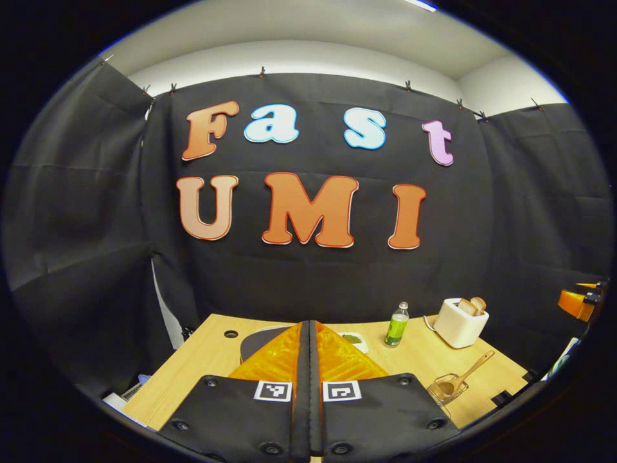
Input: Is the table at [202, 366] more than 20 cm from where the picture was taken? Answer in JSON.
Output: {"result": true}
